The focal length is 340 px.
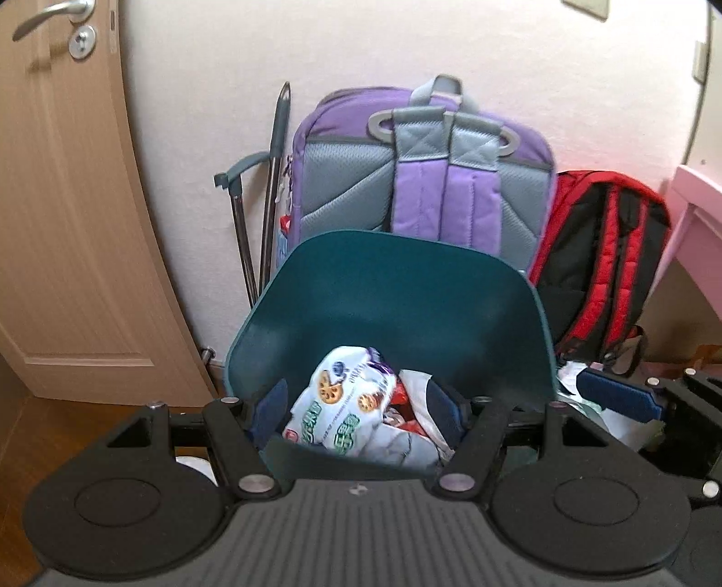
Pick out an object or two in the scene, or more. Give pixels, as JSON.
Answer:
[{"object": "snack bag", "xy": [343, 408]}]

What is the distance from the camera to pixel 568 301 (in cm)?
47.4

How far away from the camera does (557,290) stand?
474 mm

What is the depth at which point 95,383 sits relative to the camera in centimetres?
73.3

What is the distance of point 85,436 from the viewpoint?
2.334 feet

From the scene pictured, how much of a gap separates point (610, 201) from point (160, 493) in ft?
1.897

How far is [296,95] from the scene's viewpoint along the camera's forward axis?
17.06 inches

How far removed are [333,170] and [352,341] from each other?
7.56 inches

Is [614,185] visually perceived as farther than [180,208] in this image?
No

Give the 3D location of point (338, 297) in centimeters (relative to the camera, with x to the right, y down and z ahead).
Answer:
(-2.4, 0.5, 36.0)

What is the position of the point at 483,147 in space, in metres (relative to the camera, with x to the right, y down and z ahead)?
(0.118, -0.140, 0.292)

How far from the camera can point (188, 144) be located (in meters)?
0.486

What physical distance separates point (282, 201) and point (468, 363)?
36.0cm

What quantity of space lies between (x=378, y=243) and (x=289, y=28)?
34.4cm

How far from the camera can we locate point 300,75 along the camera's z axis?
0.412 meters

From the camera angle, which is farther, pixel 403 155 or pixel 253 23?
pixel 253 23

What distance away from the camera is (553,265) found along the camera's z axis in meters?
0.465

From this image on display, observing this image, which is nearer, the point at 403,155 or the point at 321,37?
the point at 403,155
